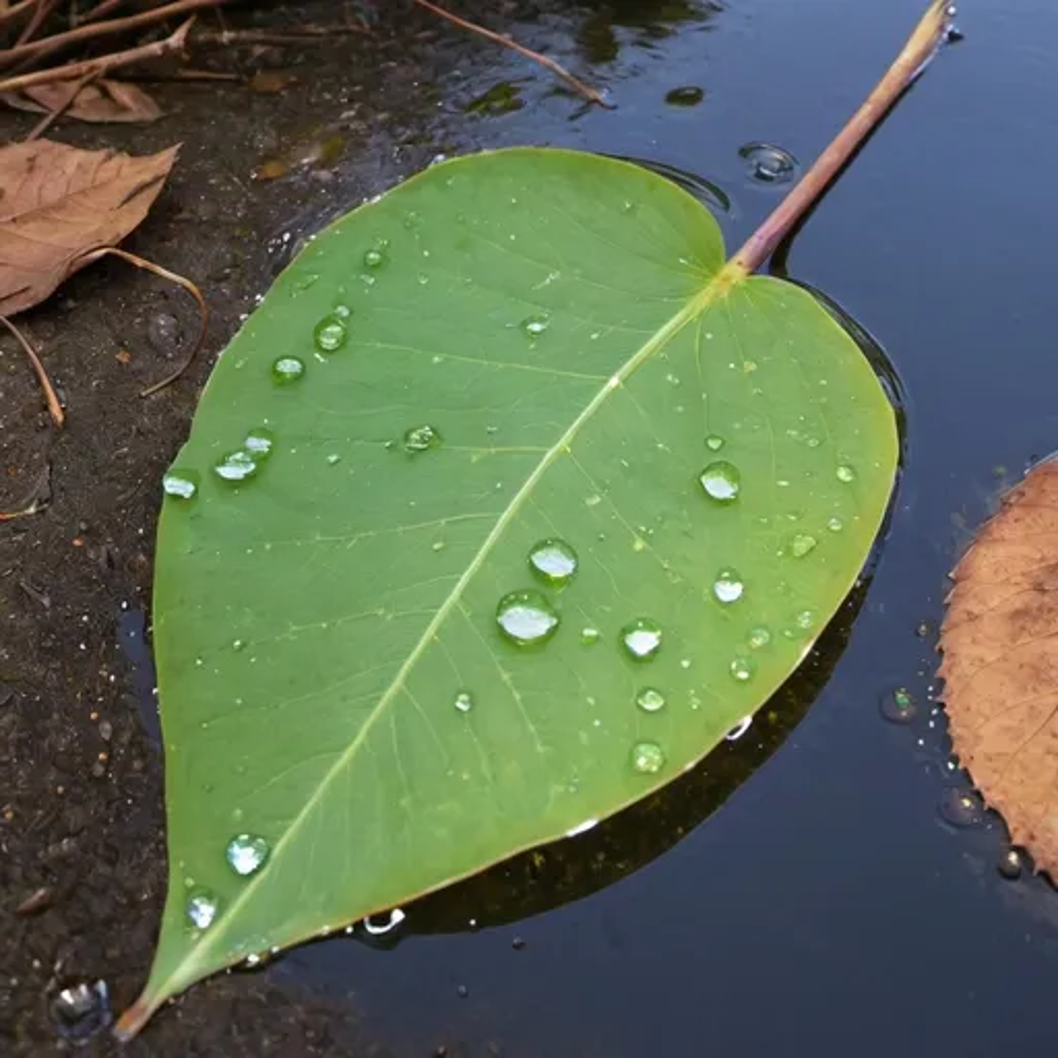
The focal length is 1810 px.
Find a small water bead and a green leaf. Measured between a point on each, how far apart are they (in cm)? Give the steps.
Small water bead: pixel (525, 618), depth ≈ 16.5 cm
Green leaf: pixel (443, 521), depth ≈ 17.0 cm
Offset across the image ≈ 1.2 cm
Depth offset = 17.0 - 16.5 = 0.5 cm
Total distance = √(offset across the image² + depth offset²) = √(1.2² + 0.5²) = 1.3 cm
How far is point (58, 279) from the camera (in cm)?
19.6
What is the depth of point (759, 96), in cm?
22.4
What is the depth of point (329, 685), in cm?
16.1
